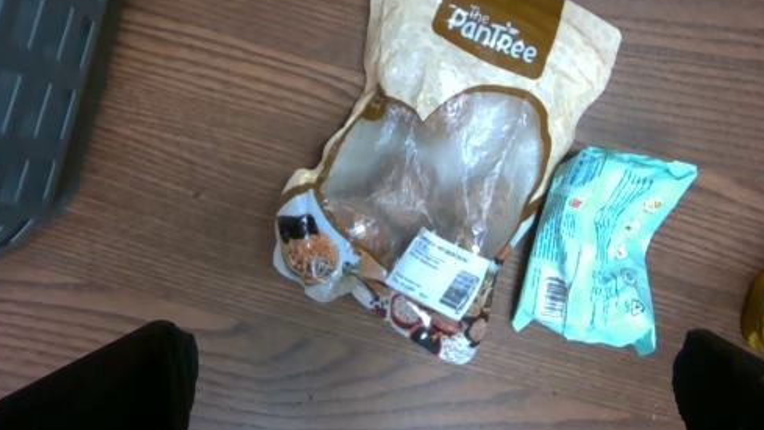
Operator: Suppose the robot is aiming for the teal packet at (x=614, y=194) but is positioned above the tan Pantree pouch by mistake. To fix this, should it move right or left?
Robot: right
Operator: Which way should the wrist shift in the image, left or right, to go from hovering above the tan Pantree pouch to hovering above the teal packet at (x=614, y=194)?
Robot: right
